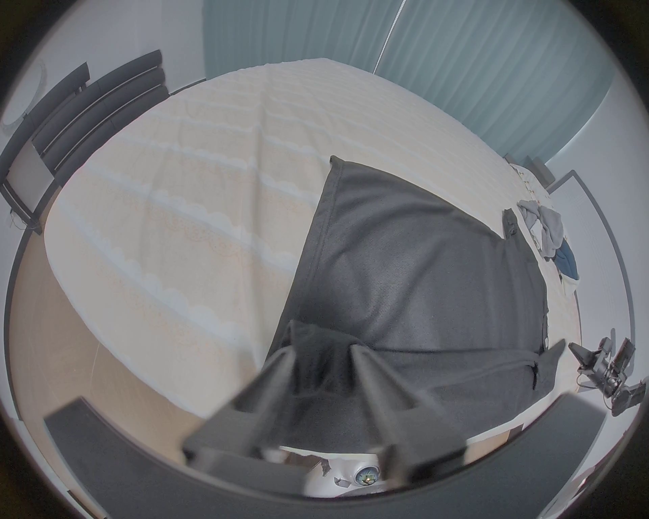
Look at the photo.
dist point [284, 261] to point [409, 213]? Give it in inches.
Looks like 6.3 in.
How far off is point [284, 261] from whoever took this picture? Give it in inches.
Its depth is about 5.8 in.
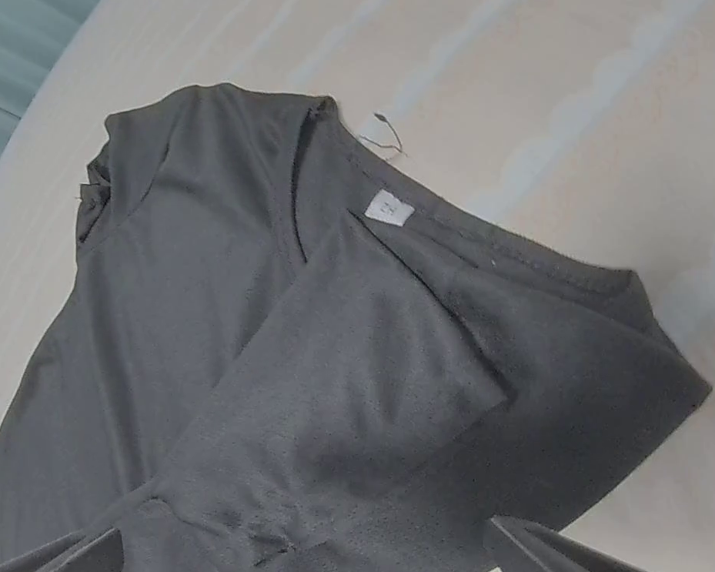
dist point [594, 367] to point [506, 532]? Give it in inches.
Looks like 2.3 in.
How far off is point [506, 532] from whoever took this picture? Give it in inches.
Its depth is about 3.2 in.
